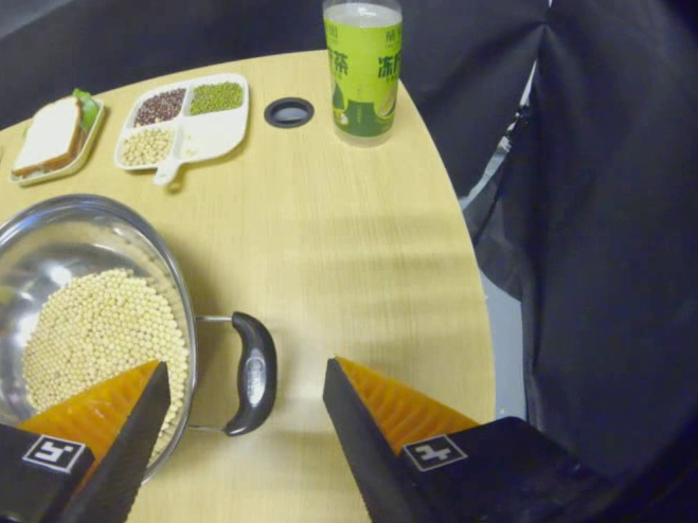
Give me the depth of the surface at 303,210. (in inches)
around 11.5 in
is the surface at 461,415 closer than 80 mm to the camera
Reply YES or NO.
NO
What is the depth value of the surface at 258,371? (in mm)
around 168 mm
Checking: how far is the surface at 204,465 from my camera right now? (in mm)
around 200 mm
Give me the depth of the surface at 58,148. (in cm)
around 28.2 cm
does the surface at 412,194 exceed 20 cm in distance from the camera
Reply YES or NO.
YES
